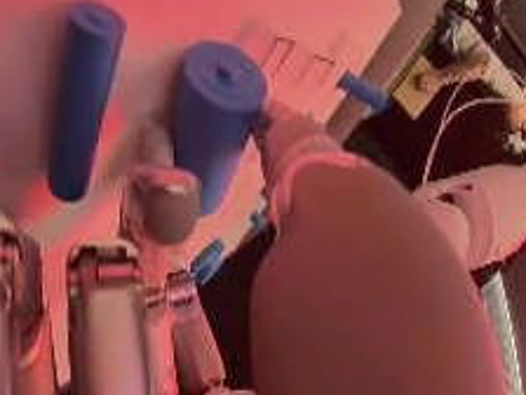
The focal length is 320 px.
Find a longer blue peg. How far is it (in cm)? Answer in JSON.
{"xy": [85, 95], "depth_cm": 7.0}
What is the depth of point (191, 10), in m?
0.10
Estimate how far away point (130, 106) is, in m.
0.11
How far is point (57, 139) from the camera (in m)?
0.08
